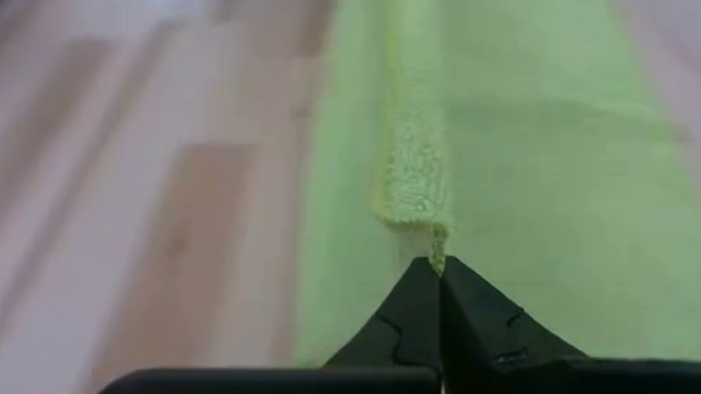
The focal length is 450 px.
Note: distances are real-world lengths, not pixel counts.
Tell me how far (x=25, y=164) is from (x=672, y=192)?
31.7cm

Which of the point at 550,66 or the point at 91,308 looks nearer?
the point at 91,308

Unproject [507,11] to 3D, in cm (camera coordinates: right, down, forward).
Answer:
(11.0, -12.9, 30.8)

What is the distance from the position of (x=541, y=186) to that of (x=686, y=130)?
0.346 feet

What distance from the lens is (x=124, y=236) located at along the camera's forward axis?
0.201 meters

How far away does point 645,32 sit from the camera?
11.71 inches

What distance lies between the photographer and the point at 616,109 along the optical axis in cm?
25.2

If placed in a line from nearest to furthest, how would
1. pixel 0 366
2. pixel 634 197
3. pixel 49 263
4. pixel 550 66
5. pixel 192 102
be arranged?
pixel 0 366 < pixel 49 263 < pixel 634 197 < pixel 192 102 < pixel 550 66

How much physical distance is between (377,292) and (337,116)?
0.341 ft

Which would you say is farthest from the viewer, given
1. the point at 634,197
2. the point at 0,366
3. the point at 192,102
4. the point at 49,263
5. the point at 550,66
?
the point at 550,66

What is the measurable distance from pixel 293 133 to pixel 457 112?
9.0cm

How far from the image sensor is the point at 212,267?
192 millimetres

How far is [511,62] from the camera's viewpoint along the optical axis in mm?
275

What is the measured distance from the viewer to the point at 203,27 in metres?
0.288

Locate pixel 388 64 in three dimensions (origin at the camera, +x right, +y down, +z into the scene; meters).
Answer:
(0.023, -0.079, 0.271)

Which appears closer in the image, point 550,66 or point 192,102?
point 192,102

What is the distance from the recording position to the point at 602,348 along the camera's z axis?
17.2 cm

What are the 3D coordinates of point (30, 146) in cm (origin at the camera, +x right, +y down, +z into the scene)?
(-15.5, -2.5, 23.0)

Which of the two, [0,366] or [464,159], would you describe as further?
[464,159]

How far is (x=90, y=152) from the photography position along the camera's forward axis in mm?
228

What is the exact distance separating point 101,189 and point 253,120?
7.8cm

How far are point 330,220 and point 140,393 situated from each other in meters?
0.170

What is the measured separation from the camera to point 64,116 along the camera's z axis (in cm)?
24.2
